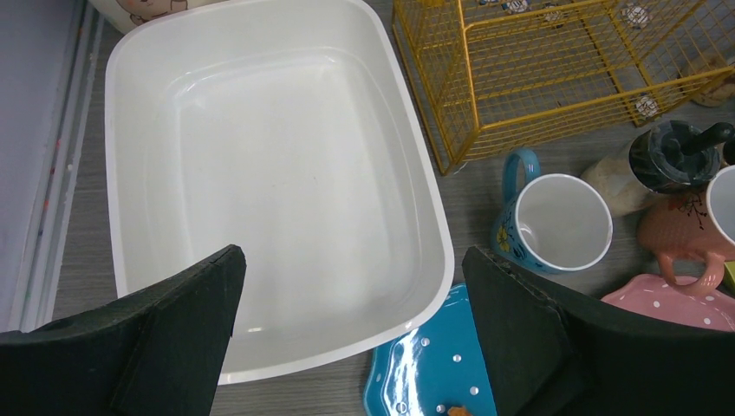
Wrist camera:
Is the blue mug less or more of a hazard to an arm working on the right side of the view than to one on the left? more
Say someone nudges the blue mug straight toward the middle of the picture. Would it slide right or left? left
